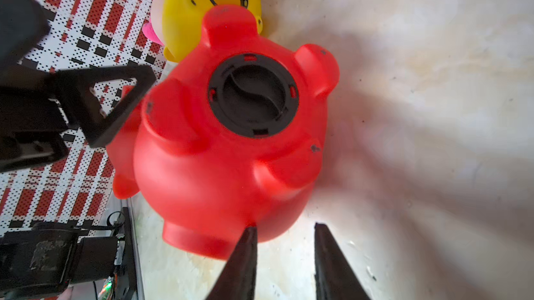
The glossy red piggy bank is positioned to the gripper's left.
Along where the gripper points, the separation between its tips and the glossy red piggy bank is 1.3 centimeters.
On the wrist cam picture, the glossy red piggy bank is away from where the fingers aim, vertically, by 3.9 centimeters up.
